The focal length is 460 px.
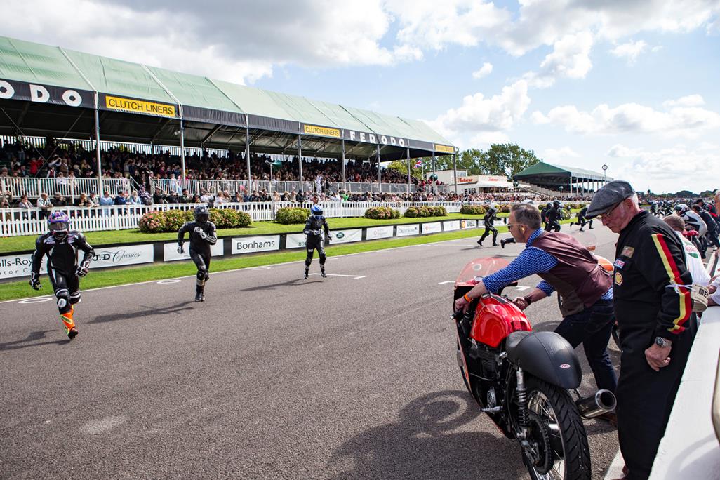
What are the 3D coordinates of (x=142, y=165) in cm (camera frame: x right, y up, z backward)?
(-1245, 428, -2661)

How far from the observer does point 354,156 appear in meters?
48.7

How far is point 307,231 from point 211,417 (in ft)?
28.3

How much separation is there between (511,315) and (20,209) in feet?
68.7

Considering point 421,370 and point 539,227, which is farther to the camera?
point 421,370

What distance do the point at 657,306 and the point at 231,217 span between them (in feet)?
73.7

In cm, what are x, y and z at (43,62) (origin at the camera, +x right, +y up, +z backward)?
(-1505, 844, -2211)

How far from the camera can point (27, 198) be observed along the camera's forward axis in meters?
19.6

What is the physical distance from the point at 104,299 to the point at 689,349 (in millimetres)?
10226

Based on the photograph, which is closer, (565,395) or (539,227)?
(565,395)

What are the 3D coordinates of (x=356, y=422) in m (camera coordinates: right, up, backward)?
(-0.03, -1.52, -3.87)

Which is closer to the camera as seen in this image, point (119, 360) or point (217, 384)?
point (217, 384)

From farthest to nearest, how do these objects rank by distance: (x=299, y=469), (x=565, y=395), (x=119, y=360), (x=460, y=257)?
1. (x=460, y=257)
2. (x=119, y=360)
3. (x=299, y=469)
4. (x=565, y=395)

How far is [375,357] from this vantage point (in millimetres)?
5512

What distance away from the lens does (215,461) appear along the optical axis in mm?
3303

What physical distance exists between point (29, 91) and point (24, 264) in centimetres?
1109

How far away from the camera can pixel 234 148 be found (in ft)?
128

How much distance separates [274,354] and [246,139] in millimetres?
23559

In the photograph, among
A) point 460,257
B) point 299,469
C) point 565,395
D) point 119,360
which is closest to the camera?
point 565,395

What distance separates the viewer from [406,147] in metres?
39.7

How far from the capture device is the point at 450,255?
53.3ft

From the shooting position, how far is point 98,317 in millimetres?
8117

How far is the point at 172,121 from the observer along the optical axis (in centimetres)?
2895
